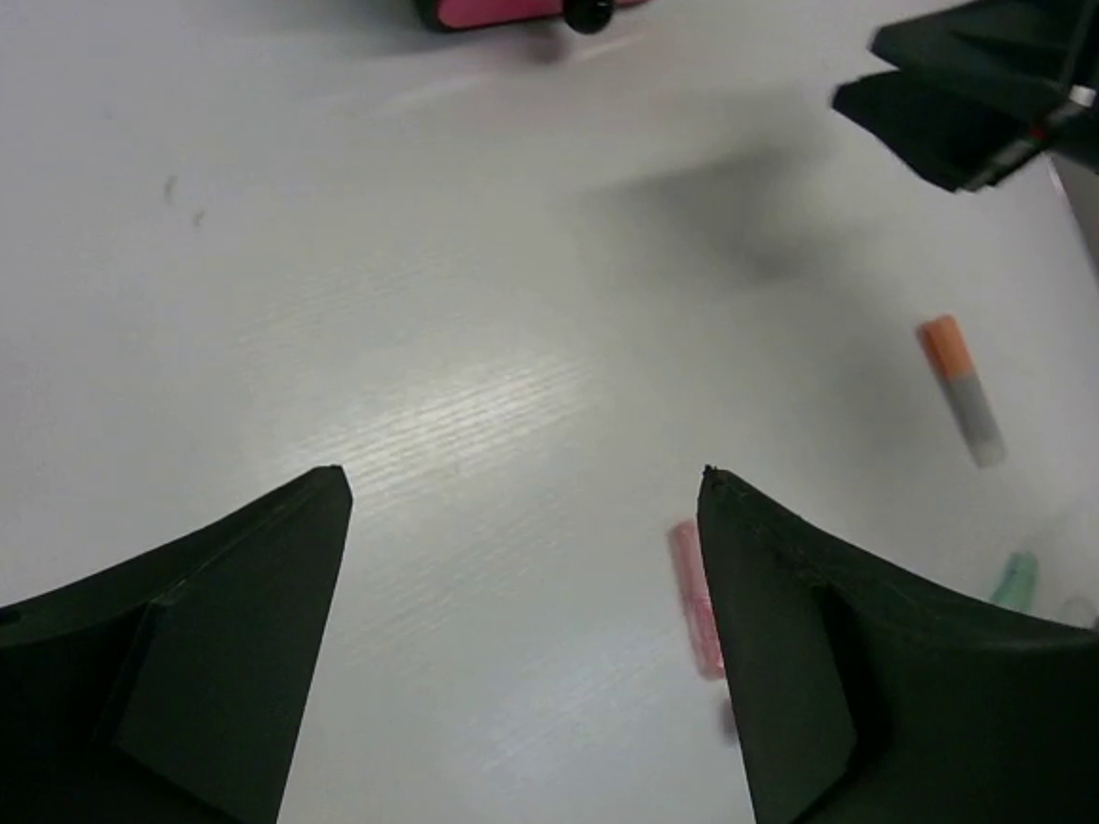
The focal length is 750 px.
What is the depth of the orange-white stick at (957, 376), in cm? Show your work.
Real span: about 12.2 cm
Edges: (933, 318), (995, 463)
Span in the image = sqrt((995 - 933)^2 + (463 - 318)^2) = 158 px
Distance from the camera = focal length * real span / span in the image = 750 * 12.2 / 158 = 57.9 cm
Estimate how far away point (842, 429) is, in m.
0.49
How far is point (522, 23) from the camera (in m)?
0.43
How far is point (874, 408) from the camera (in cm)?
50.7
